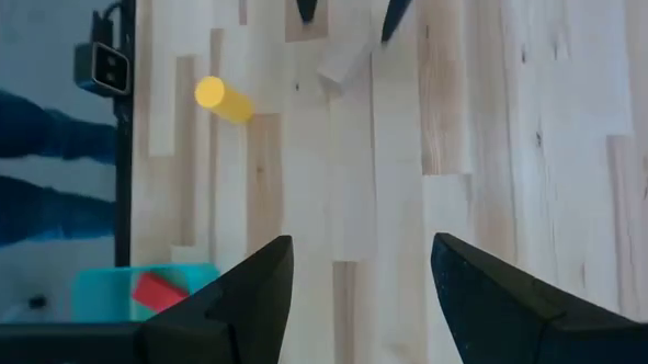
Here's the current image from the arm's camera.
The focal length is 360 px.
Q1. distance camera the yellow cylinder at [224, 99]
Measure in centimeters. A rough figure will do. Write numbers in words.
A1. thirty-two centimetres

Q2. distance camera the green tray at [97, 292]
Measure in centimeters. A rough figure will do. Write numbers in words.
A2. thirty-five centimetres

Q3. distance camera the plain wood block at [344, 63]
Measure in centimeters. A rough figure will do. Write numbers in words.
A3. thirty-six centimetres

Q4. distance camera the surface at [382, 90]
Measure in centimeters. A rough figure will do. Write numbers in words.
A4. thirty-five centimetres

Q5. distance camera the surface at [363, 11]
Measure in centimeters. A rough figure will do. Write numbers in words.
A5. thirty-six centimetres

